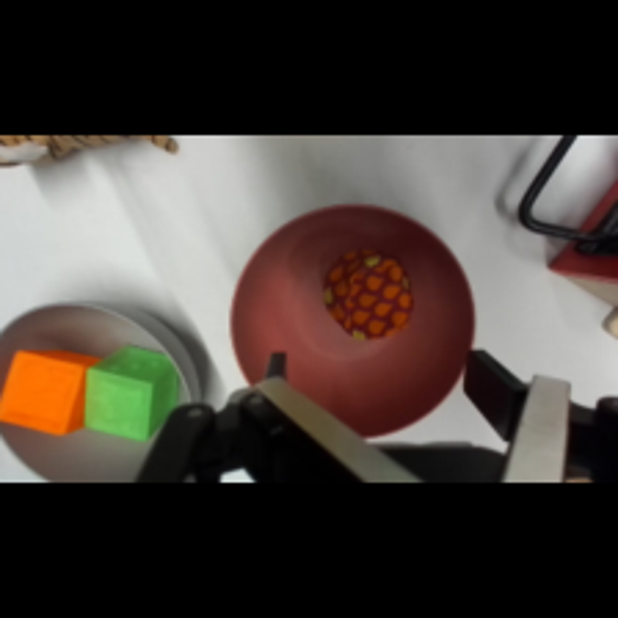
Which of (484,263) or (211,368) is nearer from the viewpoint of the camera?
(484,263)

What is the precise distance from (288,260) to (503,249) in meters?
0.18

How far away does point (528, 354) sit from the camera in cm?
29.7

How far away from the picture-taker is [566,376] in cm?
29.9

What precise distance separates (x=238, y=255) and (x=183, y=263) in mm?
52

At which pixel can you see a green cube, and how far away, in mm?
(128,393), 274 mm

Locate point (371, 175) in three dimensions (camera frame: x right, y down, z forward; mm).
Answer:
(49, -112, 271)

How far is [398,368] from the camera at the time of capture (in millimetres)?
290

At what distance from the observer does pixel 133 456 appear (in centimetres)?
32.8

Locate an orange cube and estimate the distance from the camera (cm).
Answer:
(45, 390), 26.4 cm

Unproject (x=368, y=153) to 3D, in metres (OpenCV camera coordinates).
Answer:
(0.046, -0.128, 0.267)

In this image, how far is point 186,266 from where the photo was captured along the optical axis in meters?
0.30

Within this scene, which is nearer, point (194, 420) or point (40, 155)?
point (194, 420)

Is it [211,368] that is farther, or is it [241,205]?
[211,368]

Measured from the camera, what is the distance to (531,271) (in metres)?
0.28

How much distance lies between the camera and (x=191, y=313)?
311mm

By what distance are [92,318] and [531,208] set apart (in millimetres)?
365

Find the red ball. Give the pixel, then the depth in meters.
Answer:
(368, 293), 0.257 meters

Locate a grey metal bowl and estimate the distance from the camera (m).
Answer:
[186,351], 0.293 m

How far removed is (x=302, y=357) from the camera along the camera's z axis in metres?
0.30

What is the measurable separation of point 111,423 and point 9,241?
0.20 meters
